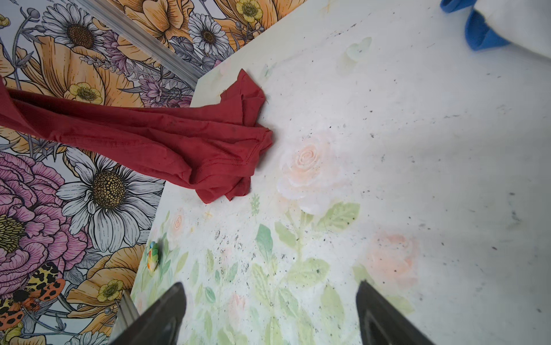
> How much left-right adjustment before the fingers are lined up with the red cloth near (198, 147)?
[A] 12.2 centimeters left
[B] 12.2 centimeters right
A
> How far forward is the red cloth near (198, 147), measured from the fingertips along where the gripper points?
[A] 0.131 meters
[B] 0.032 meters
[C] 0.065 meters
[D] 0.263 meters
D
